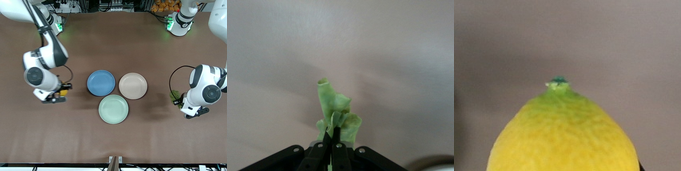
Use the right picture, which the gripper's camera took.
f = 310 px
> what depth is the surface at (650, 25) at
29.3 cm
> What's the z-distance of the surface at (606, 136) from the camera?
11.7 cm
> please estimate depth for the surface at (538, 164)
10.6 cm
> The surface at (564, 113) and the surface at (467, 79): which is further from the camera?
The surface at (467, 79)
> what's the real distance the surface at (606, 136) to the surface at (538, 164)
2.7 cm
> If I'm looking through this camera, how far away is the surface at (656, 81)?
31.7 cm
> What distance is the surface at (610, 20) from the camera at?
29.4 cm
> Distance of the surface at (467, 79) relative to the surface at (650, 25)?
19.3 cm
